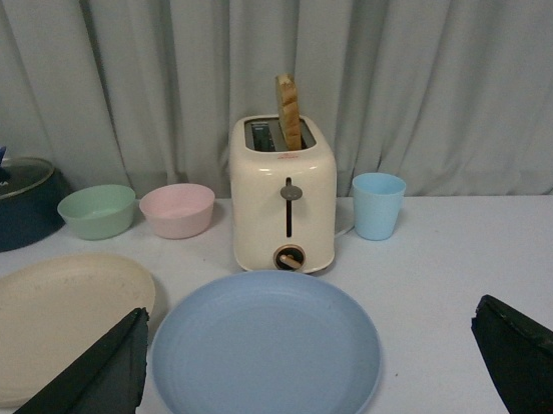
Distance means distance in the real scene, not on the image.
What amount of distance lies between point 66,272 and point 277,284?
28.2 cm

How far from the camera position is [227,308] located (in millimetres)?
460

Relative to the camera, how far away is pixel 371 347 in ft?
1.292

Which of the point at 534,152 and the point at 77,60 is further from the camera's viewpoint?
the point at 534,152

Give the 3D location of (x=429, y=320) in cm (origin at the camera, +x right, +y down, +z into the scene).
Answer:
(17.6, 13.1, 45.9)

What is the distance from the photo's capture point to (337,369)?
0.388 metres

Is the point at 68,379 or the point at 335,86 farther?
the point at 335,86

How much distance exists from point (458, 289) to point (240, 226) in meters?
0.287

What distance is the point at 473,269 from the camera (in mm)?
544

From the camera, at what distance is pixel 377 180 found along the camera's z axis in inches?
24.58

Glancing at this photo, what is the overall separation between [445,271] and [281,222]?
9.48 inches

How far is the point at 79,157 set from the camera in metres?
0.666

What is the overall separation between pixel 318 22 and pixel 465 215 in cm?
38.5

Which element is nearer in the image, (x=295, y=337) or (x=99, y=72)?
(x=295, y=337)

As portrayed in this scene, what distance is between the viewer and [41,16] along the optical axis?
0.545 m

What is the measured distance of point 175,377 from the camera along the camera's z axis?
37.3cm

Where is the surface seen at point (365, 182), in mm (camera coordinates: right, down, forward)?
(137, -38, 623)

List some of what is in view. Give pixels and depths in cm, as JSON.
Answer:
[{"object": "blue plate", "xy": [267, 358], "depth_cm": 40.1}]
